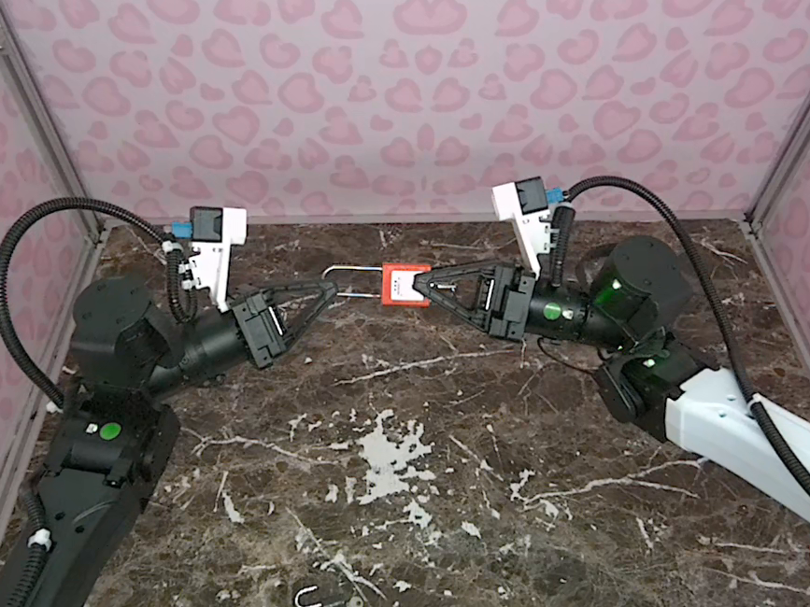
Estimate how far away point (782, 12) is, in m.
0.980
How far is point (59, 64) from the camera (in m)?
1.029
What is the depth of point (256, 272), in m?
1.160
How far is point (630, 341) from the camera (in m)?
0.591
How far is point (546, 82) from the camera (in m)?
1.070
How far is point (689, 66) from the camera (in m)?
1.049
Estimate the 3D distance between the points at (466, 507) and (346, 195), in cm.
58.1
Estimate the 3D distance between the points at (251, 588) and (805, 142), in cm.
105.3
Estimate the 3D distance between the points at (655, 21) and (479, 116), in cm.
28.4
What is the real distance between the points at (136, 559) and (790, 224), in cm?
114.3
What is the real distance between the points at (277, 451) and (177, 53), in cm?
58.9
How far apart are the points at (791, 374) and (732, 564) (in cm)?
32.2
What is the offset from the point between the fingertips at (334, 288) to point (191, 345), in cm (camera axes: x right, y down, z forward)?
-11.6, 4.8, -6.4
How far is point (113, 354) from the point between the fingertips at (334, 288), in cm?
21.7
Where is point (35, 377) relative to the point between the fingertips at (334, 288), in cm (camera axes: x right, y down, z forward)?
-22.3, 6.8, -11.5
